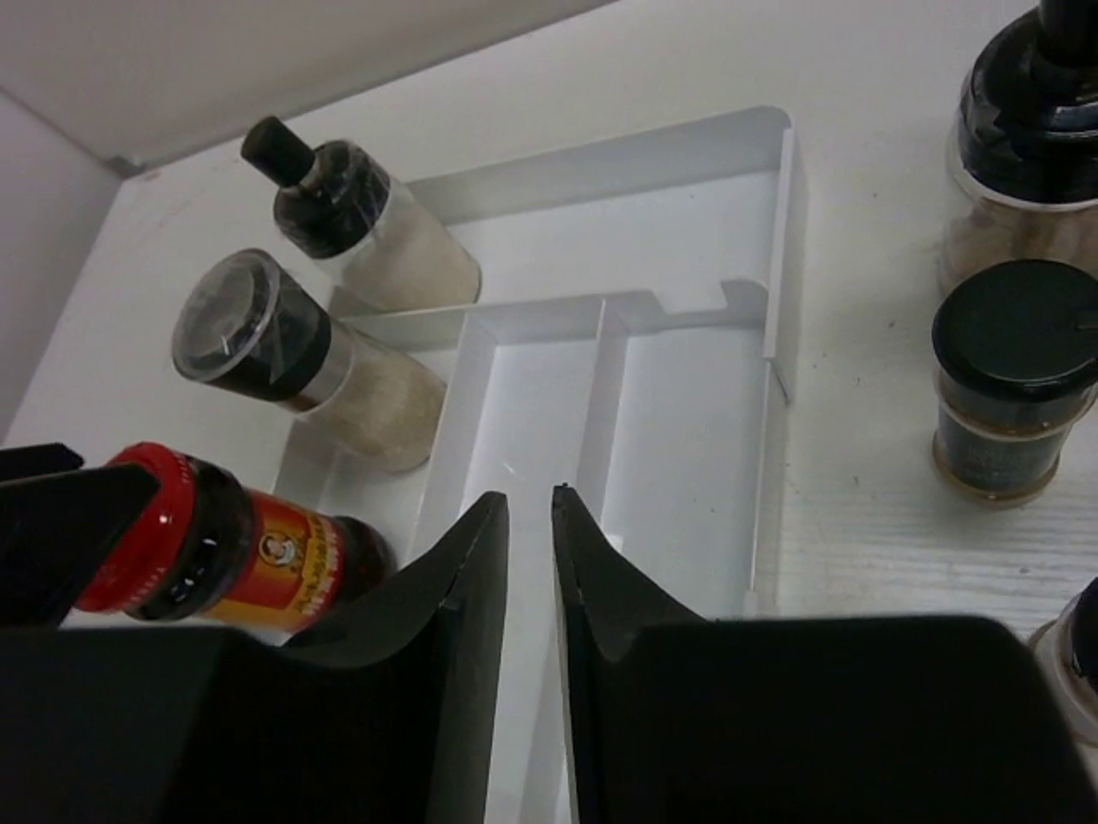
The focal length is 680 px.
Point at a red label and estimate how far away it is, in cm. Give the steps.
Location: (287, 587)
Opposite edges: (262, 625), (304, 510)
Size in pixels = √((304 − 262)² + (625 − 510)²) = 122 px
Actual size ≈ 5.2 cm
Depth = focal length × actual size ÷ size in pixels = 680 × 5.2 ÷ 122 = 29.0 cm
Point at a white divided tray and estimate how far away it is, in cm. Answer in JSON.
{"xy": [635, 402], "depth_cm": 32.9}
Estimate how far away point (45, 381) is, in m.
0.633
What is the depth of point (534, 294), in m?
0.388
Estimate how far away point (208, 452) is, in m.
0.474
